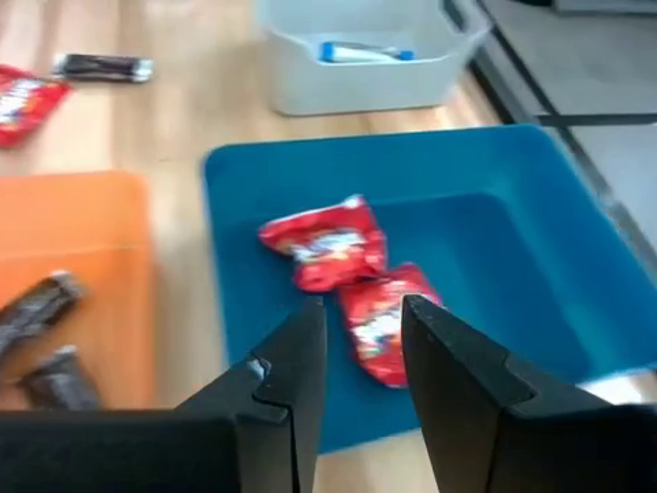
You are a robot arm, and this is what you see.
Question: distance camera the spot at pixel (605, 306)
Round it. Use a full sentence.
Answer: The distance between the lens and the spot at pixel (605, 306) is 29 centimetres.

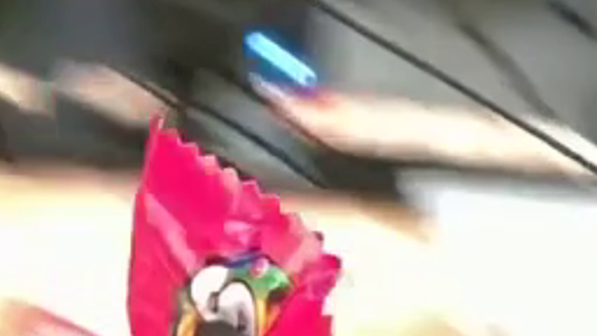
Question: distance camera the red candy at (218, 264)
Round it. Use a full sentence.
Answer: The distance between the lens and the red candy at (218, 264) is 11 centimetres.

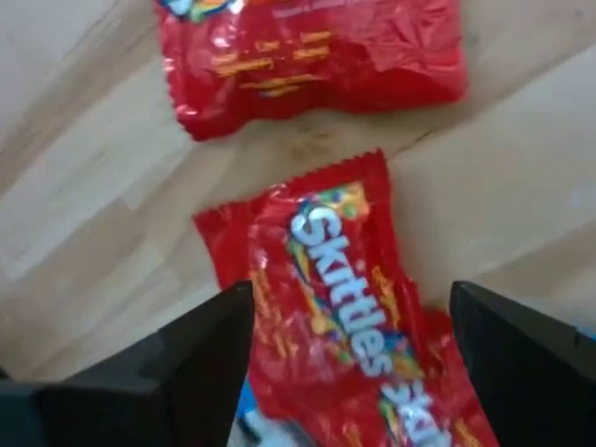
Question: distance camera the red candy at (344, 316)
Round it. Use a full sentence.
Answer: The distance between the lens and the red candy at (344, 316) is 12 centimetres.

